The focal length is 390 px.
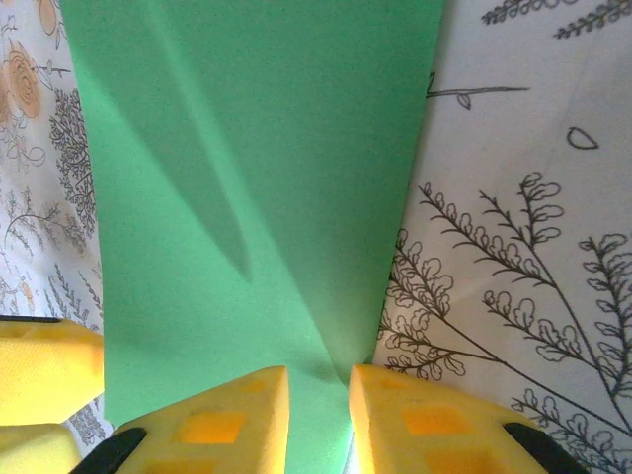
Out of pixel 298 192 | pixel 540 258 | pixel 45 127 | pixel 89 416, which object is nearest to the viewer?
pixel 540 258

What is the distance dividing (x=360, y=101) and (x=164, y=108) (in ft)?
0.18

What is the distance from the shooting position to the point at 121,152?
4.34 inches

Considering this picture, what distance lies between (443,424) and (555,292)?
3.1 centimetres

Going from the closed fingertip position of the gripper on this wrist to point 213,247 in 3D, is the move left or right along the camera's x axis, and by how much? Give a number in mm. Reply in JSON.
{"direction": "left", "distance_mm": 29}

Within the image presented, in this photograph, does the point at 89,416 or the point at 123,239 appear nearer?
the point at 123,239

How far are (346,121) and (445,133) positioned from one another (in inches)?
0.74

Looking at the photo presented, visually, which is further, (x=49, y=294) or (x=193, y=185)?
(x=49, y=294)

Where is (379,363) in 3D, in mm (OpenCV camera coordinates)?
(14, 29, 87)

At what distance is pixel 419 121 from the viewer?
0.07 m

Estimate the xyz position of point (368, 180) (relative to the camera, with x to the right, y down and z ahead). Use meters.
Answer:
(0.010, -0.011, 0.074)

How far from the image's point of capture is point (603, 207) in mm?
54

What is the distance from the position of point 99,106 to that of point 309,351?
0.09m

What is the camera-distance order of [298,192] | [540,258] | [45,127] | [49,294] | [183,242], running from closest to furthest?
1. [540,258]
2. [298,192]
3. [183,242]
4. [45,127]
5. [49,294]

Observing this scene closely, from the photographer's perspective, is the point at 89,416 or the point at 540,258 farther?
the point at 89,416

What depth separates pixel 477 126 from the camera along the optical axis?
0.06m

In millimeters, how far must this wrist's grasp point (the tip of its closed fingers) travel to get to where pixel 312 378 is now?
6

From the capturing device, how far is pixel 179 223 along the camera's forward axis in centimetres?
10.6

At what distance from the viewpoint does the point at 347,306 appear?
86 millimetres

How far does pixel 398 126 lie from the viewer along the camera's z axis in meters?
0.07

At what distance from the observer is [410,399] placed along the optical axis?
0.07m

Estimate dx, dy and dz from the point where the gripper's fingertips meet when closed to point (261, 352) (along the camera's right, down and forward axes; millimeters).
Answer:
(-17, -4, 12)

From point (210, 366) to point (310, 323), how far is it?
0.149ft

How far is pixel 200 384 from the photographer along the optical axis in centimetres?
12.4

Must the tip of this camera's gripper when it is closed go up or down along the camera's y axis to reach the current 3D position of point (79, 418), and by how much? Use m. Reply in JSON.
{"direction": "down", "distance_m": 0.086}

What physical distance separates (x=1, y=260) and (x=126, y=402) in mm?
190

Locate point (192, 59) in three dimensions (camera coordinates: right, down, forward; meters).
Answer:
(-0.029, -0.040, 0.088)
